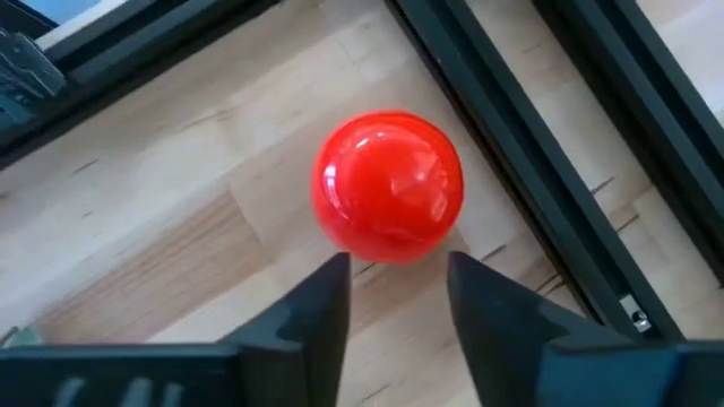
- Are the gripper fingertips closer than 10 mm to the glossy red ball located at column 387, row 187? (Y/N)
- N
